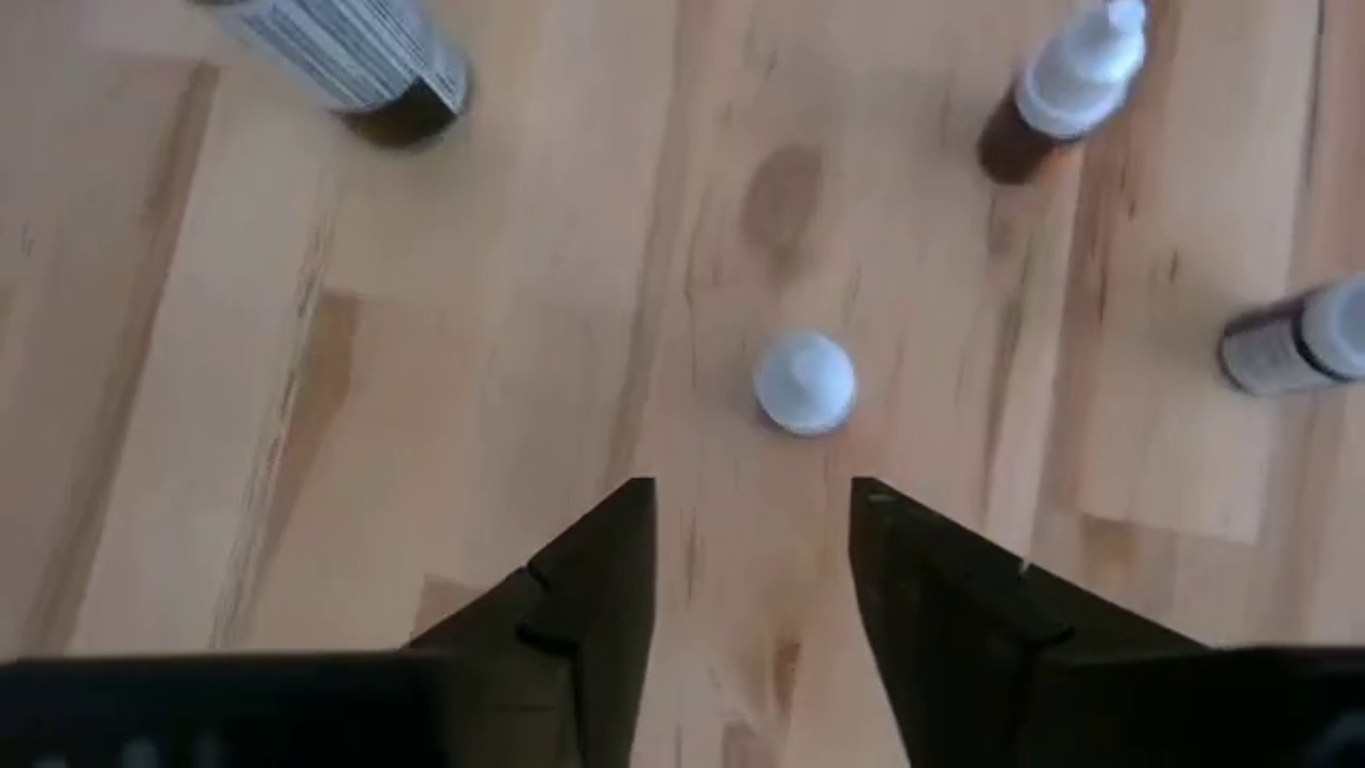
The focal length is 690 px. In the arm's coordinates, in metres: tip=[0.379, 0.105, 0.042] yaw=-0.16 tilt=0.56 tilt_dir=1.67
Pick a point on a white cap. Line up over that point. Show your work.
White cap: pixel (803, 376)
Where the gripper would land: (772, 505)
Error right in the image ≈ 0.007 m
Error up in the image ≈ 0.021 m
Image right, in the arm's axes = (cos(yaw), sin(yaw)) = (cos(-0.16), sin(-0.16)) = (0.987, -0.159)
Image up, in the arm's axes = (-sin(yaw), cos(yaw)) = (0.159, 0.987)
Move = error right × image right + error up × image up = 0.007 × (0.987, -0.159) + 0.021 × (0.159, 0.987) = (0.010, 0.020) m
Target = tip + move = (0.379, 0.105) + (0.010, 0.020) = (0.389, 0.125) m
Distance to move = √(0.010² + 0.020²) = 0.022 m
Lined up before moving (within 0.02 m)? 0.022 ≥ 0.02, so no
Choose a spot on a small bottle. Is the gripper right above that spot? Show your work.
Small bottle: pixel (1069, 92)
Where the gripper would land: (772, 505)
Error right in the image ≈ 0.055 m
Error up in the image ≈ 0.073 m
Image right, in the arm's axes = (cos(yaw), sin(yaw)) = (cos(-0.16), sin(-0.16)) = (0.987, -0.159)
Image up, in the arm's axes = (-sin(yaw), cos(yaw)) = (0.159, 0.987)
Move = error right × image right + error up × image up = 0.055 × (0.987, -0.159) + 0.073 × (0.159, 0.987) = (0.066, 0.063) m
Target = tip + move = (0.379, 0.105) + (0.066, 0.063) = (0.445, 0.168) m
Distance to move = √(0.066² + 0.063²) = 0.091 m
Lined up (within 0.02 m)? 0.091 ≥ 0.02, so no
